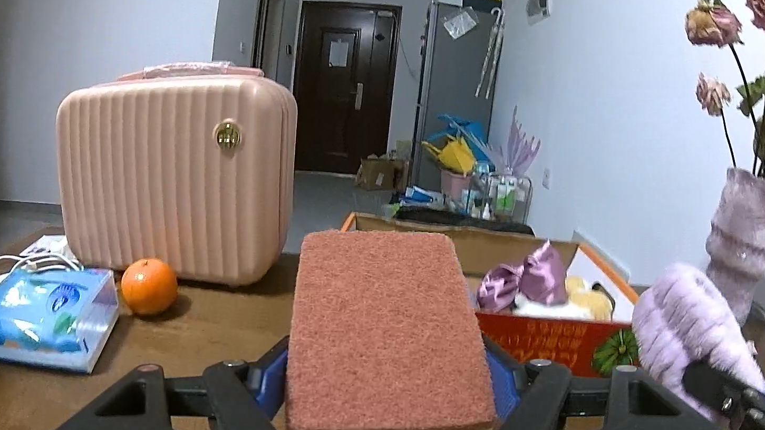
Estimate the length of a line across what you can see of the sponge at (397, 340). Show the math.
Physical size ≈ 6.6 cm
Opposite edges: (289, 339), (483, 341)
Size in pixels = √((483 - 289)² + (341 - 339)²) = 194 px
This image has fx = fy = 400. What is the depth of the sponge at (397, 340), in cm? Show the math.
Distance = focal length · physical size / size in pixels = 400 · 6.6 / 194 = 13.6 cm
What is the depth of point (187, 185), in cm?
37.5
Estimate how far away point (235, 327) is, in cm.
36.6
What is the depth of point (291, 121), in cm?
44.1
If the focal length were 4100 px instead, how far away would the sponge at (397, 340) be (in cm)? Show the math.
Distance = focal length · physical size / size in pixels = 4100 · 6.6 / 194 = 139.5 cm
